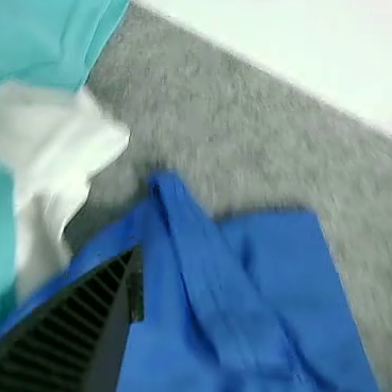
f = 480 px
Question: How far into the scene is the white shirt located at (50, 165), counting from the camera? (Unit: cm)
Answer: 21.9 cm

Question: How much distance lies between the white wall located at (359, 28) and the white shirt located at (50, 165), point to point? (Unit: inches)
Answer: 7.2 in

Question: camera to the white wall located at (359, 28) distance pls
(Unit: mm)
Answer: 273 mm

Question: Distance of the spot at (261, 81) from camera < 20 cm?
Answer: no

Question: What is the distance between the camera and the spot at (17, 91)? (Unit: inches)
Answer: 8.9 in

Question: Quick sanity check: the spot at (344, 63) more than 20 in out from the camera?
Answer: no

